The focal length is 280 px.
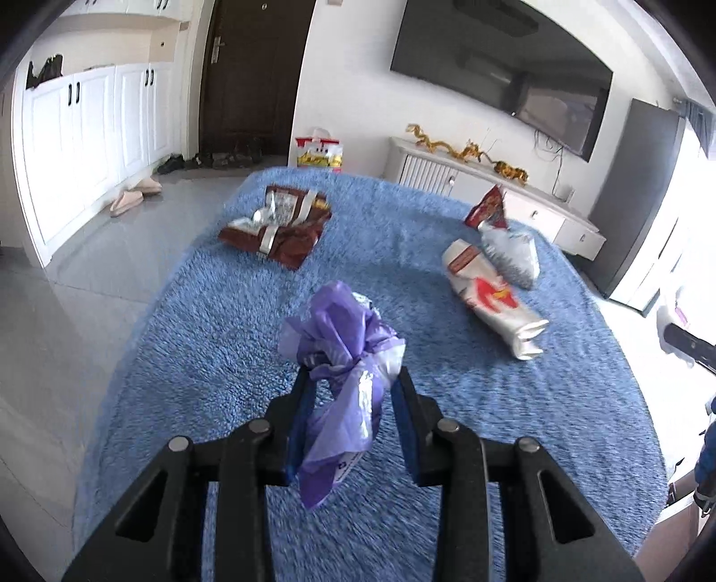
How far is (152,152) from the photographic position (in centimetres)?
144.2

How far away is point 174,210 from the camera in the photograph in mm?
1192

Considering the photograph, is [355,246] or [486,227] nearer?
[355,246]

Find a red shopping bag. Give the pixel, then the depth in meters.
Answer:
(319, 151), 1.285 meters

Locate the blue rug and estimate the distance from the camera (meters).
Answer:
(215, 313), 0.192 meters

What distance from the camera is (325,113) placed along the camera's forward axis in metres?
1.321

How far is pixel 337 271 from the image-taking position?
258mm

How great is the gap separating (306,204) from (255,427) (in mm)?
259

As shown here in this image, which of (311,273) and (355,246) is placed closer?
(311,273)

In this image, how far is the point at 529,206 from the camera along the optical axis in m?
1.365

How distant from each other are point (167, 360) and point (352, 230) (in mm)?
242

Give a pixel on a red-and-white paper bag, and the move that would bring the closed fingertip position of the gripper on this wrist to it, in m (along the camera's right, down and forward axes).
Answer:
(490, 295), offset (0.132, -0.041, 0.112)

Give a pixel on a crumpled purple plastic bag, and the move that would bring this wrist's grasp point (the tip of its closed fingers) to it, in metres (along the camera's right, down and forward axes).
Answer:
[342, 353], offset (-0.004, -0.015, -0.028)

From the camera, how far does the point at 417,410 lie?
83 millimetres

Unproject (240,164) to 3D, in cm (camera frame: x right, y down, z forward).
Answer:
(-82.9, -100.0, 169.7)

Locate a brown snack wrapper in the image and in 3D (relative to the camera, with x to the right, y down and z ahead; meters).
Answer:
[276, 231], at (-0.071, -0.064, 0.240)

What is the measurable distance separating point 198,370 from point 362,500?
12.9 centimetres

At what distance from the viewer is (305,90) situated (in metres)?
1.226

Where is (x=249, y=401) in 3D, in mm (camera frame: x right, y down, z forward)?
(-63, 60, 150)

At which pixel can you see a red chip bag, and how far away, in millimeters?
(487, 207), 385 millimeters

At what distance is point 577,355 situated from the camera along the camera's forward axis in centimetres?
23.5

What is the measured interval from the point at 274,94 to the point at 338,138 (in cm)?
88.6
